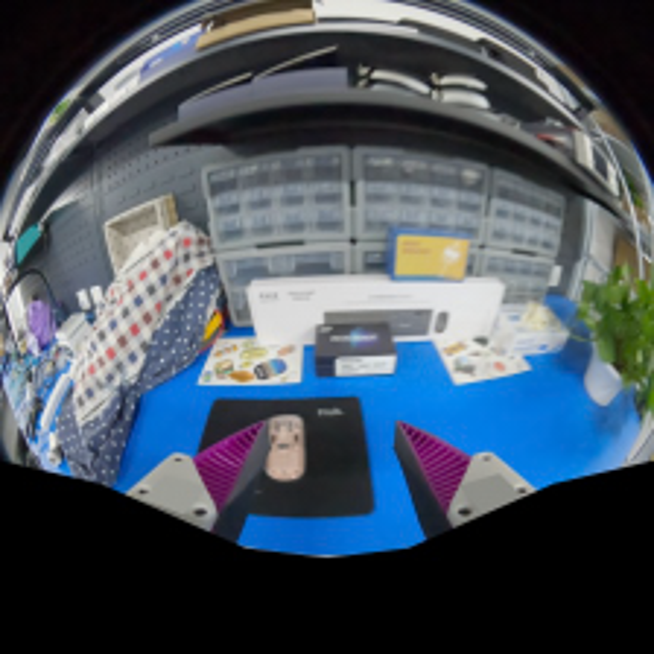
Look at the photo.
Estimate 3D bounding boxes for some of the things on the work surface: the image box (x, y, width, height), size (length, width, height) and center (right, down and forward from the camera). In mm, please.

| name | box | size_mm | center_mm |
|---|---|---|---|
| small black box | [315, 324, 82, 53] | [143, 81, 57] | [51, 49, 476] |

